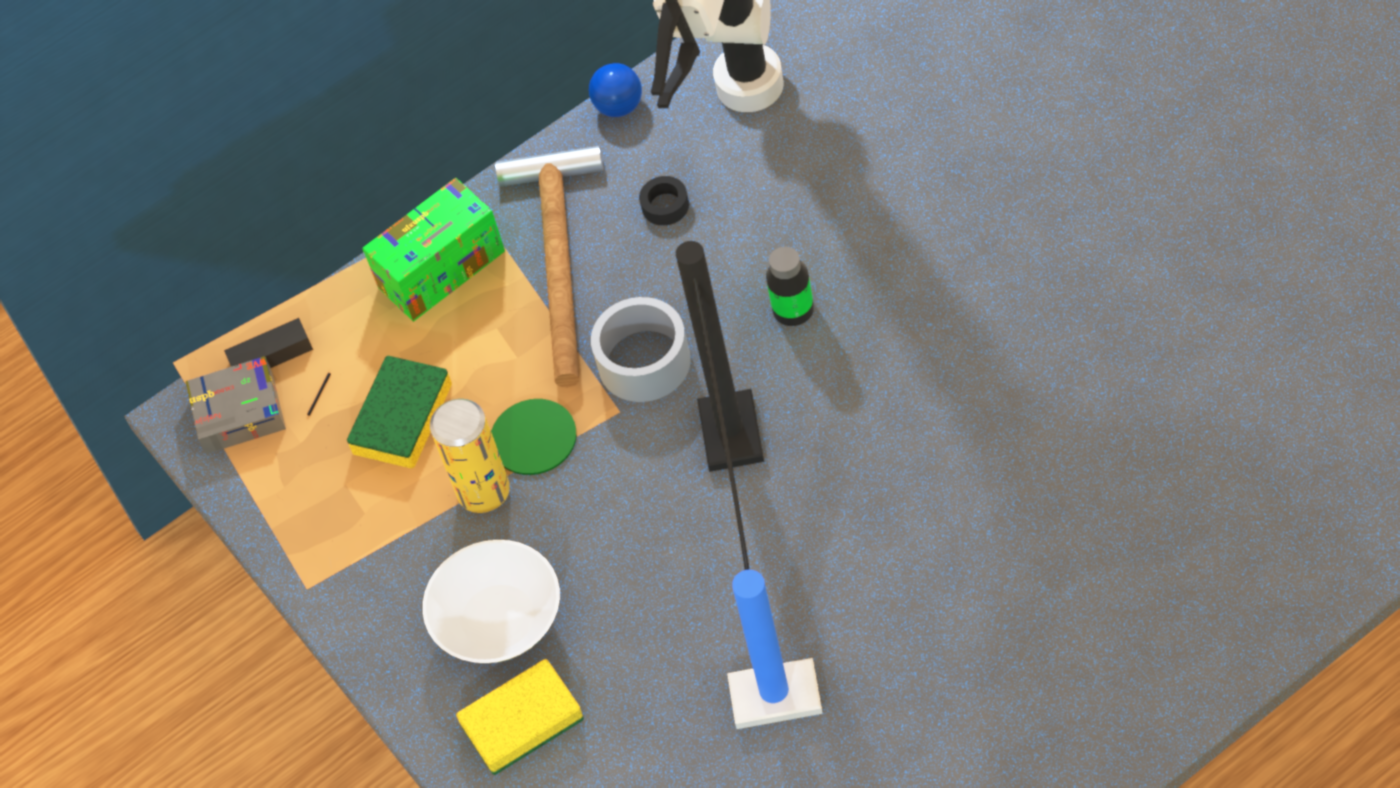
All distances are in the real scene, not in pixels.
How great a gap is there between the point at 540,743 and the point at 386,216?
3.597 feet

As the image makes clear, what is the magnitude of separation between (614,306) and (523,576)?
11.71 inches

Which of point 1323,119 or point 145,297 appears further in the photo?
point 145,297

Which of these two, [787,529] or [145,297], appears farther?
[145,297]

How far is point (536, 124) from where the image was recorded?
3621 millimetres

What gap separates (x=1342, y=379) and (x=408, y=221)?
0.943 m

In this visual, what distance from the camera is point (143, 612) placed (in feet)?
11.849

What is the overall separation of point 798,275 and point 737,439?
17.4cm

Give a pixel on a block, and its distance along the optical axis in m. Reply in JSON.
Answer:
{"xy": [272, 345], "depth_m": 2.894}

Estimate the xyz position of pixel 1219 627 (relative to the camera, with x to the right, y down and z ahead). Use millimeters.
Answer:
(477, 215, 2610)

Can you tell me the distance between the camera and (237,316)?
3.493 metres

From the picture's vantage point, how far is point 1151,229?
2858 millimetres

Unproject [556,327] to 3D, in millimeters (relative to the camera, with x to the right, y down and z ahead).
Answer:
(-144, -67, 2858)

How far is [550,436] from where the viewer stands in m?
2.813

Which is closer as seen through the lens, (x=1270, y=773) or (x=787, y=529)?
(x=787, y=529)

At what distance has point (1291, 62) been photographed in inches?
116.05

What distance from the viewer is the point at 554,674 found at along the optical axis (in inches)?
104.13

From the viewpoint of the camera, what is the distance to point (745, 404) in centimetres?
279.1
